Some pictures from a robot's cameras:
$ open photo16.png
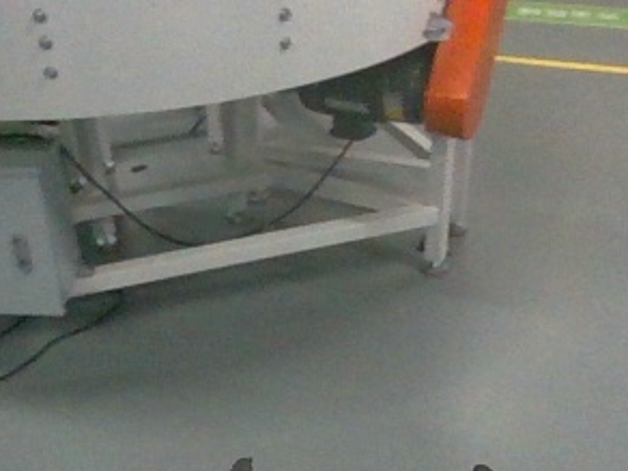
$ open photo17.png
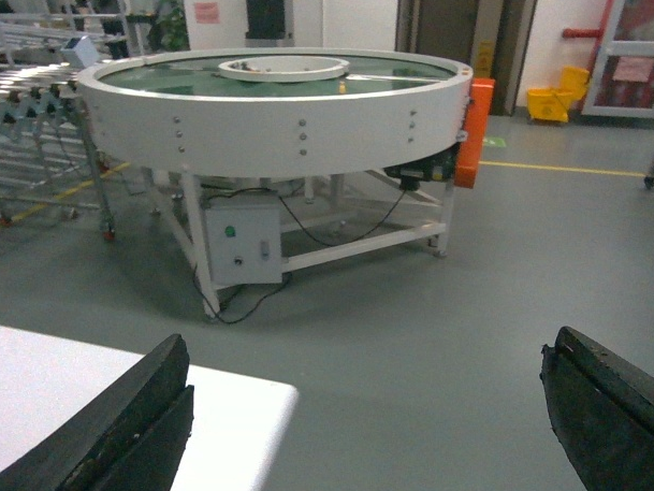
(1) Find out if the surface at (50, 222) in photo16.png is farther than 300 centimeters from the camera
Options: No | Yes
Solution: No
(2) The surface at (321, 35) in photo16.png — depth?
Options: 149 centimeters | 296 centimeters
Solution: 149 centimeters
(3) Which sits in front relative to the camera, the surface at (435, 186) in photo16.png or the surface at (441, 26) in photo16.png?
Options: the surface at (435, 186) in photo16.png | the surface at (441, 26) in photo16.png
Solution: the surface at (441, 26) in photo16.png
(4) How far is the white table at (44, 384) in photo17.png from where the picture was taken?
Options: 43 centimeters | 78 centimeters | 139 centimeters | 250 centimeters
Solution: 43 centimeters
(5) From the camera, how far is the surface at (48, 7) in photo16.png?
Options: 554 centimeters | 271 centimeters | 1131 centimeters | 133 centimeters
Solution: 133 centimeters
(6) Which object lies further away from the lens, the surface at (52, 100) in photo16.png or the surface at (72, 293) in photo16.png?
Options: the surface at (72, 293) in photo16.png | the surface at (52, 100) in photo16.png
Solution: the surface at (72, 293) in photo16.png
